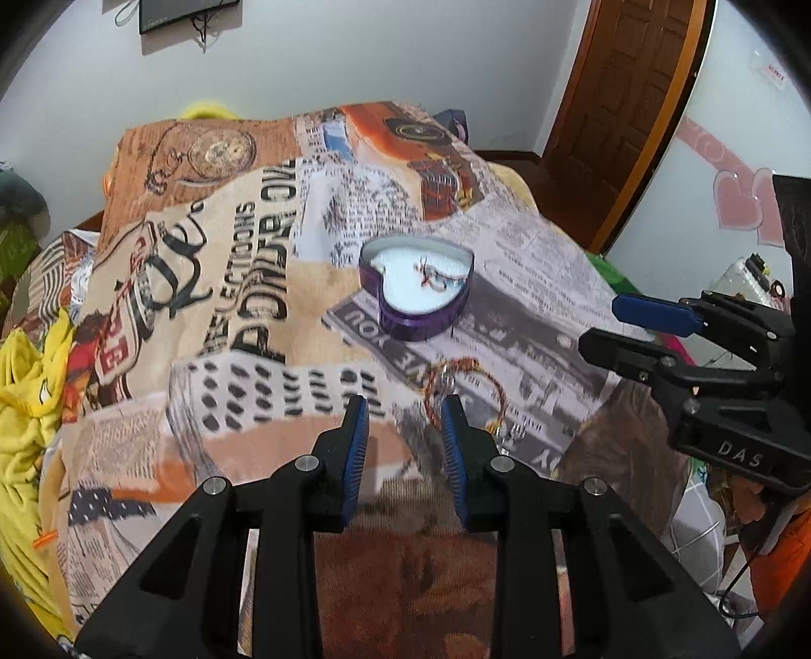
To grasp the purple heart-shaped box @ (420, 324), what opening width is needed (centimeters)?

9 cm.

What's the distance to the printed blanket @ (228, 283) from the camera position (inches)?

9 in.

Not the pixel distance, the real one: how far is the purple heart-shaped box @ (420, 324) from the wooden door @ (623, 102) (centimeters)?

196 cm.

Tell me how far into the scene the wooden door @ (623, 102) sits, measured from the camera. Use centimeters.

108 cm.

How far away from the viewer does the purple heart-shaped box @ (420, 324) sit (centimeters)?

23 cm.

